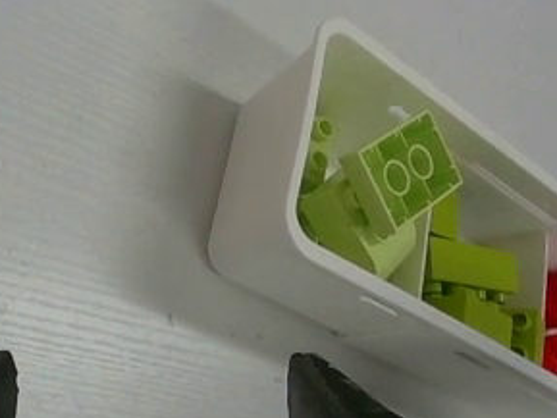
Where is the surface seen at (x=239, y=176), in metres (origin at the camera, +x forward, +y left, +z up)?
(0.295, 0.015, 0.012)

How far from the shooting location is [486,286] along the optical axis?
0.353 metres

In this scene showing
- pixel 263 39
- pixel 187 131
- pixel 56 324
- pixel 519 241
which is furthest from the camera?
pixel 519 241

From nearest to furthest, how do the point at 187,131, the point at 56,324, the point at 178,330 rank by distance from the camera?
the point at 56,324 → the point at 178,330 → the point at 187,131

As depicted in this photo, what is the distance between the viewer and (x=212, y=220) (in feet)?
1.007

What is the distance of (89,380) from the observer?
253 mm

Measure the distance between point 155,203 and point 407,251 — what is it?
0.343 feet

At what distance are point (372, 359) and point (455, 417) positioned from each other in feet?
0.207

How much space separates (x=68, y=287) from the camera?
0.257m

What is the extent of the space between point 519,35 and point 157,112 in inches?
11.58

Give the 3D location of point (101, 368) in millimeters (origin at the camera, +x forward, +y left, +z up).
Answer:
(257, 62, -56)

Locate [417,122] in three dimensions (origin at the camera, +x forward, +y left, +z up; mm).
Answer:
(291, -50, 31)

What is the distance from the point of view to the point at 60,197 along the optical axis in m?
0.264

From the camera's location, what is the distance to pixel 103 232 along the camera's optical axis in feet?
0.893

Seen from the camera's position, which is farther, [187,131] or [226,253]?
[187,131]

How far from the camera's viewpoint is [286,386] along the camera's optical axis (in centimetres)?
31.0

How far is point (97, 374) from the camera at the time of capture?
256 millimetres

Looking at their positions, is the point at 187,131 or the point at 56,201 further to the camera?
the point at 187,131

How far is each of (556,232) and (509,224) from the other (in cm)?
2.3

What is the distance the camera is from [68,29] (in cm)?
28.6

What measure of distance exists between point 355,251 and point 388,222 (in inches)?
1.16

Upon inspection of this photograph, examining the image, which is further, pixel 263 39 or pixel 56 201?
pixel 263 39
